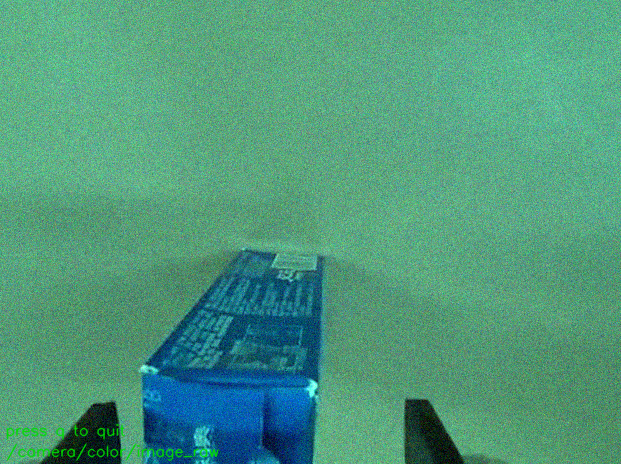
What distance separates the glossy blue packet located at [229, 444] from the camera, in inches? 5.5
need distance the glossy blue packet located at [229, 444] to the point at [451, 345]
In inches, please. 8.5
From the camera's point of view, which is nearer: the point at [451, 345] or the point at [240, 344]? point at [240, 344]
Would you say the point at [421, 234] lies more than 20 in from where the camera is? no
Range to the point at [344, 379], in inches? 12.8
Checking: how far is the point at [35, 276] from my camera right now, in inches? 12.3
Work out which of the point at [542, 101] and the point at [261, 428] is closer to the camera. point at [261, 428]
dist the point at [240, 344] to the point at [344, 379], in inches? 6.9
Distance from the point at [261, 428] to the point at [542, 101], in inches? 10.1
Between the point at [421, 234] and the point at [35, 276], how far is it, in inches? 9.9
